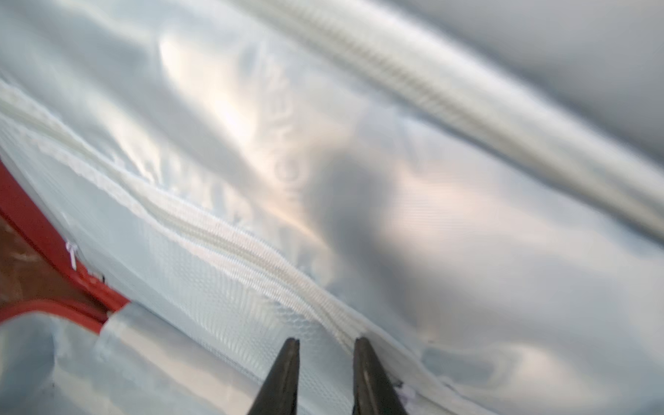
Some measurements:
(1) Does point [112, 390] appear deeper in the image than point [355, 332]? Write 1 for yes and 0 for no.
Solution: 1
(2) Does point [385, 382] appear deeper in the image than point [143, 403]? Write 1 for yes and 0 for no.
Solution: 0
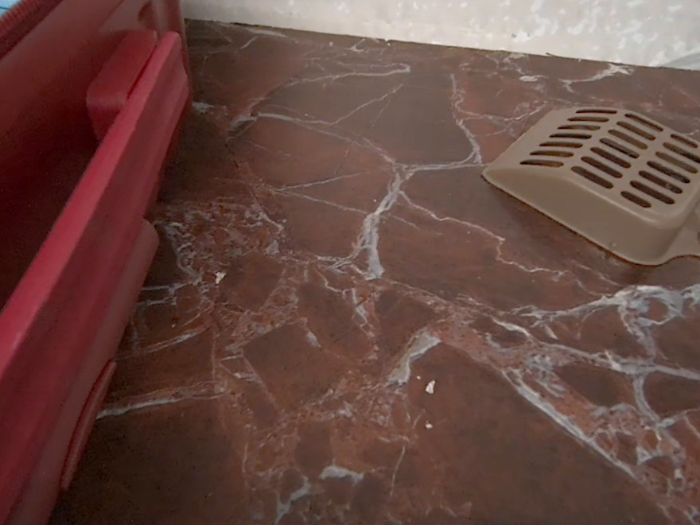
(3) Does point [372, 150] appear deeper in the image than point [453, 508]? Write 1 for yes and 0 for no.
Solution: 1
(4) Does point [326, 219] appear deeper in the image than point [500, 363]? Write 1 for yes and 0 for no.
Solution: 1
